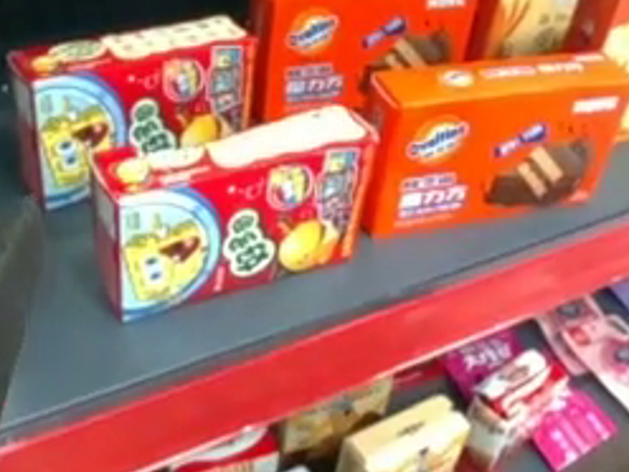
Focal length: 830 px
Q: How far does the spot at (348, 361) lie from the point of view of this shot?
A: 495mm
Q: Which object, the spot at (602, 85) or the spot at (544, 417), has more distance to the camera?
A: the spot at (544, 417)
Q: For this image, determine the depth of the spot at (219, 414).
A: 456mm
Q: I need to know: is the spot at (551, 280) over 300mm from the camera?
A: yes
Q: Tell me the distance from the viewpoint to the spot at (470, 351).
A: 973mm
